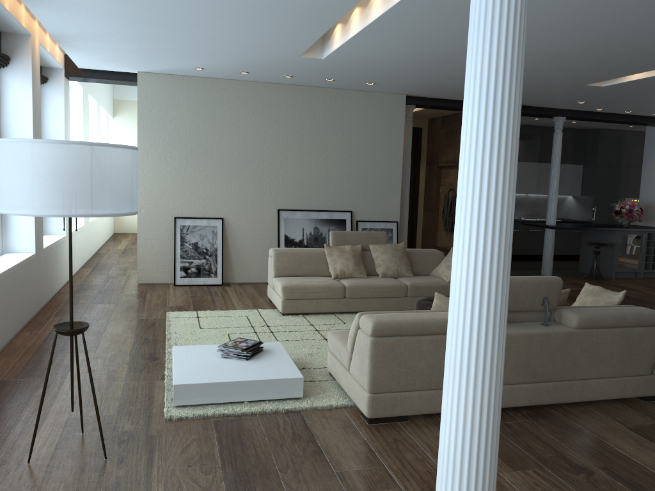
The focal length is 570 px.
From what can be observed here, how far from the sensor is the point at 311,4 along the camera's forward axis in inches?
181

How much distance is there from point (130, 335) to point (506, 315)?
4.66 metres

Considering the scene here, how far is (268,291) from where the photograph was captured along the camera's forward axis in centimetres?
733

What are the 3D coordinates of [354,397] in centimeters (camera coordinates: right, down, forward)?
(18, 106, 395)

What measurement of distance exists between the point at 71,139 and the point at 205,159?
116 inches

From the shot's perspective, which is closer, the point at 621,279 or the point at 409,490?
the point at 409,490

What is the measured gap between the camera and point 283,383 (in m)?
4.01

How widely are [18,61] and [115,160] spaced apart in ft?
13.4

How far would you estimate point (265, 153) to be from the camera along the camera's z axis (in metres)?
8.46

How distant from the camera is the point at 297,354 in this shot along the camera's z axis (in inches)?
201

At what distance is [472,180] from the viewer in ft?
5.30

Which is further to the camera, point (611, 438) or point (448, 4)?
point (448, 4)

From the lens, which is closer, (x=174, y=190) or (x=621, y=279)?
(x=174, y=190)

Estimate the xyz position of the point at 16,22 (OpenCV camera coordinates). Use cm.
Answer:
(-301, -216, 550)

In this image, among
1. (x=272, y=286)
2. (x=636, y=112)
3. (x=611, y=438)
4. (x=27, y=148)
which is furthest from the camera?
(x=636, y=112)

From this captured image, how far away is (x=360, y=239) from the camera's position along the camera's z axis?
293 inches

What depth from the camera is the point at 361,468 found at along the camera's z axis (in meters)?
3.15

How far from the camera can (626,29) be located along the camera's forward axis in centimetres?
495

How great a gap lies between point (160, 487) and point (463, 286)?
6.80 ft

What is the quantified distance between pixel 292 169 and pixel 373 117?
5.01 ft

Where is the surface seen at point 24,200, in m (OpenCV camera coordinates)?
(-1.46, -0.22, 2.73)

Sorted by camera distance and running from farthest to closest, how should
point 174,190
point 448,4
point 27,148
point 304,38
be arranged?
point 174,190 → point 304,38 → point 448,4 → point 27,148

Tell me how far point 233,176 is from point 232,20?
3438mm
